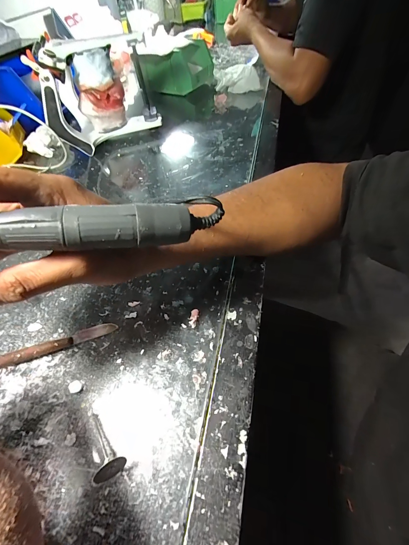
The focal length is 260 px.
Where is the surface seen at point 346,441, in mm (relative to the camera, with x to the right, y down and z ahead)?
(193, 227, 364)

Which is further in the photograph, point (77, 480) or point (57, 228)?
point (77, 480)

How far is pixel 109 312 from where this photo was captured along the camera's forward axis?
0.859ft

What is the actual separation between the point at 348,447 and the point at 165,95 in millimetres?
773

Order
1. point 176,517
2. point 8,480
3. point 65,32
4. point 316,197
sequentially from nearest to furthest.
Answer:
point 8,480, point 176,517, point 316,197, point 65,32

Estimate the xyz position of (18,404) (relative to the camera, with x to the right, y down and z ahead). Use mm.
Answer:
(-154, 108, 219)

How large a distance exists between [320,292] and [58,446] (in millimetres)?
1091

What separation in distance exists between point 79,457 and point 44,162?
490 millimetres

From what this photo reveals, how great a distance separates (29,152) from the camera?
46.3cm

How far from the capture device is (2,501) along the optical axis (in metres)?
0.11

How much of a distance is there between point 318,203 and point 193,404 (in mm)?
220

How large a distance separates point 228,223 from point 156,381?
14.9 cm

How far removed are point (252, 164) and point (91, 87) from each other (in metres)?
0.29

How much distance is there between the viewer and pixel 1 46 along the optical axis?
0.54 metres

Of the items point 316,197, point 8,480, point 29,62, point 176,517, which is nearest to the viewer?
point 8,480

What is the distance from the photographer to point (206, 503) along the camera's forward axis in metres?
0.18

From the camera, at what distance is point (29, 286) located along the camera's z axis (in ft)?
0.48

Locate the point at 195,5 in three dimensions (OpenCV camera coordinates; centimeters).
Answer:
(-4.1, -127.9, 115.4)

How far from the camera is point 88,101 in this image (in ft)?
1.34

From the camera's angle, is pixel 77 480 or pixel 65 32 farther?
pixel 65 32

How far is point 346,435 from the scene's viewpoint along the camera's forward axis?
14.49 inches

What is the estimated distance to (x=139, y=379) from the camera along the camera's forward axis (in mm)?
223
